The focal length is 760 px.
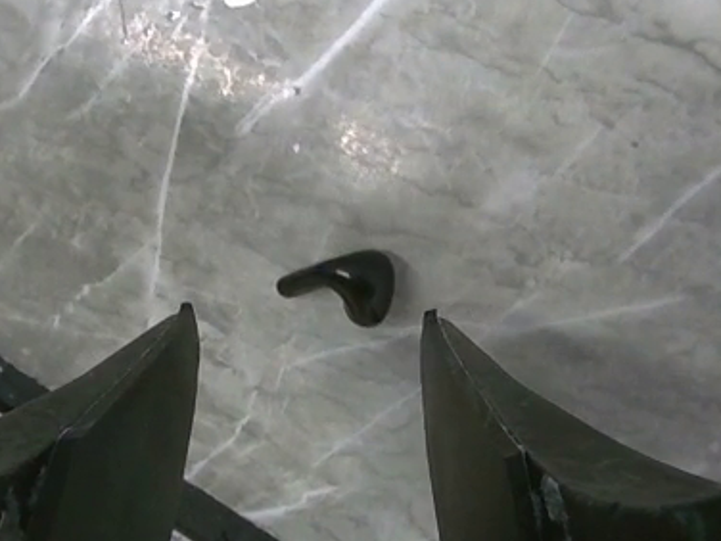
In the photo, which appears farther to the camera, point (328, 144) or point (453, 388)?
point (328, 144)

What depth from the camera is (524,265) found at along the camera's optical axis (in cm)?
17.2

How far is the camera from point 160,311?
0.21 meters

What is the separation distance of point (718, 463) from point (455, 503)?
0.305ft

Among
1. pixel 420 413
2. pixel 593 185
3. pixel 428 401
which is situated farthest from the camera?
pixel 420 413

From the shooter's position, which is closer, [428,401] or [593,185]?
[428,401]

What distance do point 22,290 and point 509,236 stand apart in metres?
0.15

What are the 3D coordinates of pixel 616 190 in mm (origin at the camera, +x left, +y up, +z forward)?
(-54, 17, 161)

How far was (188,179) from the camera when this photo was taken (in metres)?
0.19

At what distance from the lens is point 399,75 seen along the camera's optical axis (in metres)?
0.17

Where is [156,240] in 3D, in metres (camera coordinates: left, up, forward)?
(0.055, 0.008, 0.202)

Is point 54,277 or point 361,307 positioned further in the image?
point 54,277

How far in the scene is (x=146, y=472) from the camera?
11.0 cm

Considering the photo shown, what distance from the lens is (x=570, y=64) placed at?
15.6 centimetres

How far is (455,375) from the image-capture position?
0.365ft

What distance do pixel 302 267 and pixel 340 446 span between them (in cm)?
5.0

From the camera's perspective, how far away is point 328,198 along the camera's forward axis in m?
0.18

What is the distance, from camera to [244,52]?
17.8 centimetres

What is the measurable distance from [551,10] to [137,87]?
10.4 cm

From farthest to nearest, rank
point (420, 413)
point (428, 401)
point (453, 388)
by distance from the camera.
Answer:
point (420, 413) > point (428, 401) > point (453, 388)

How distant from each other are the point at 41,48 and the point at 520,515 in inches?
7.13

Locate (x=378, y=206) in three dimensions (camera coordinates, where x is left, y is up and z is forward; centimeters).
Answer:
(-0.4, 1.5, 17.9)

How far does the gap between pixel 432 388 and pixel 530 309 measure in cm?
5.0
